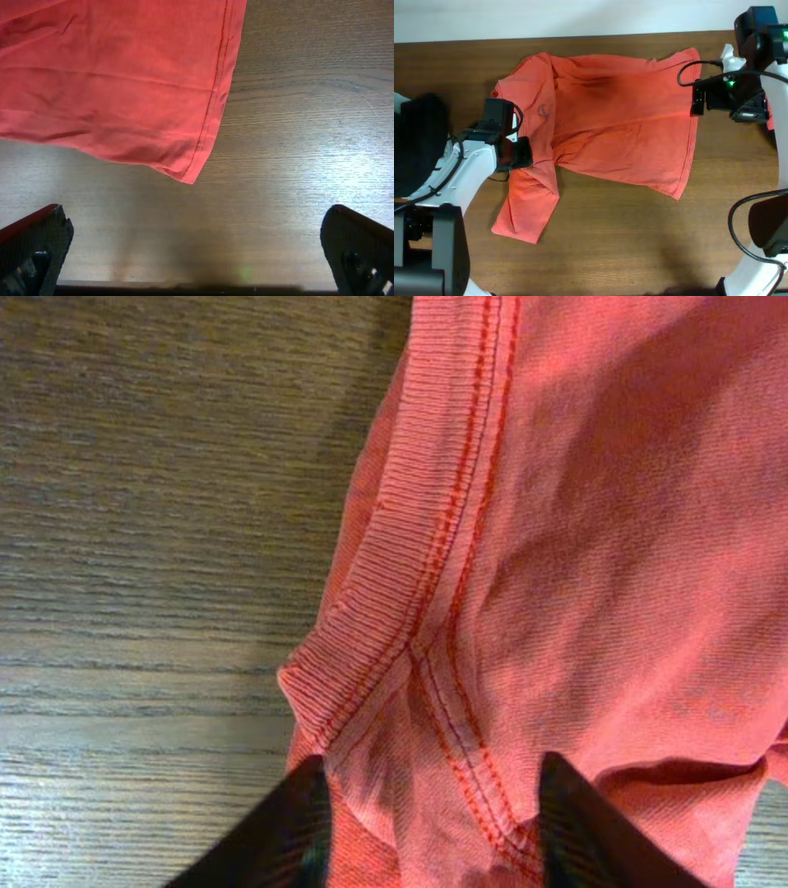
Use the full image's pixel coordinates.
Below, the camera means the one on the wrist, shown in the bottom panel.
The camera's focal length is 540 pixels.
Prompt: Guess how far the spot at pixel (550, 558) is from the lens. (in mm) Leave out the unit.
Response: 111

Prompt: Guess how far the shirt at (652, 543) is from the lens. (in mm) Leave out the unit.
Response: 106

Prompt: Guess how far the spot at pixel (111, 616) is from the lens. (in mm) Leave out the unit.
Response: 128

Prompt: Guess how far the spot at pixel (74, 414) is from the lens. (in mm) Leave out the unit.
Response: 120

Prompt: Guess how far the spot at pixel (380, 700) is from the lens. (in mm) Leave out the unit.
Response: 115

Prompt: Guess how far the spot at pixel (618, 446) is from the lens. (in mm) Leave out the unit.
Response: 109

